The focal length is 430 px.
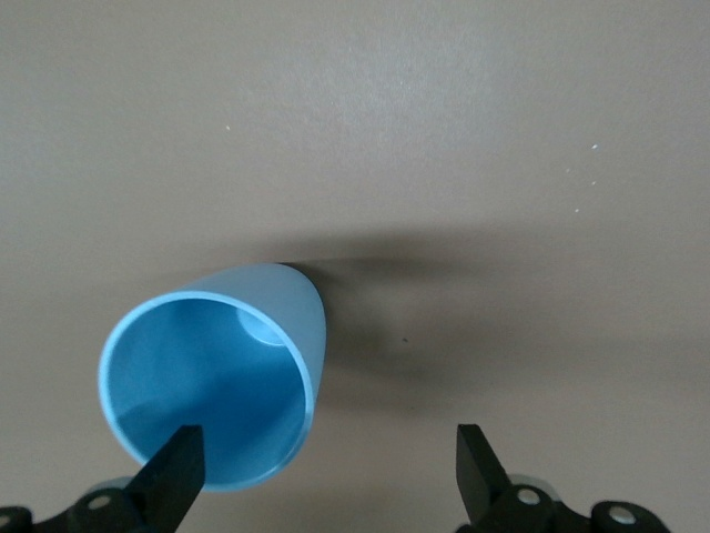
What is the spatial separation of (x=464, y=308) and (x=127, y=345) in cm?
17.2

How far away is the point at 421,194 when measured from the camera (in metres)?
0.234

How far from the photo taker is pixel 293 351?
151mm

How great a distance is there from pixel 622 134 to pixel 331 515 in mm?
293

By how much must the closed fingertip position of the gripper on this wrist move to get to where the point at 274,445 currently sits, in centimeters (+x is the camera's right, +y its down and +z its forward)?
(-2.5, 1.1, 1.6)

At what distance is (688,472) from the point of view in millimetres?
267

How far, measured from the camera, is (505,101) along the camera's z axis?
219 millimetres

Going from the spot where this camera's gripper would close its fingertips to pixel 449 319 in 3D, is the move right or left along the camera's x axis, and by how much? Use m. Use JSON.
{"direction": "right", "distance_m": 0.064}

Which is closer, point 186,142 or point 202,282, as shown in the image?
point 202,282

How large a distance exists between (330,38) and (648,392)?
270mm

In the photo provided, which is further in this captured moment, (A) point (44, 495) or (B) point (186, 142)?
(A) point (44, 495)

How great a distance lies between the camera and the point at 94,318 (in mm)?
265

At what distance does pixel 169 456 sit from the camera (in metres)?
0.127

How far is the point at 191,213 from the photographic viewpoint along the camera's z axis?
0.801ft

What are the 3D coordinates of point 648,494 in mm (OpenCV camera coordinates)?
(185, 143, 273)

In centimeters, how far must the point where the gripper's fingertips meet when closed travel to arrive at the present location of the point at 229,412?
6.8

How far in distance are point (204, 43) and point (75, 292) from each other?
6.53 inches

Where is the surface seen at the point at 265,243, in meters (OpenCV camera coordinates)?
(-0.053, -0.016, 0.246)

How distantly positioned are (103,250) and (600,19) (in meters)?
0.294

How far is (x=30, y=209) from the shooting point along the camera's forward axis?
0.250 m

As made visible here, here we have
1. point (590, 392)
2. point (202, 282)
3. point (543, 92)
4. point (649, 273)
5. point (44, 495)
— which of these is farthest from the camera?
point (44, 495)

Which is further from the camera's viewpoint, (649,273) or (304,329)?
(649,273)

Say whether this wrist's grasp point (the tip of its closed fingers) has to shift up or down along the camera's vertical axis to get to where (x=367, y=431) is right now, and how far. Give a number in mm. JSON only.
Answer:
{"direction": "down", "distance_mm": 40}

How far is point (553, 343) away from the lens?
0.251 meters

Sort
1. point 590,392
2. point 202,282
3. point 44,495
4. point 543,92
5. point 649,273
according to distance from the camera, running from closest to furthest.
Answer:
point 202,282
point 543,92
point 649,273
point 590,392
point 44,495

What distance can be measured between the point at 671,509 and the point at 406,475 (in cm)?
17.1

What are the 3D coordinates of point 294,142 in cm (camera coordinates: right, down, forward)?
(-3.4, -6.9, 23.1)
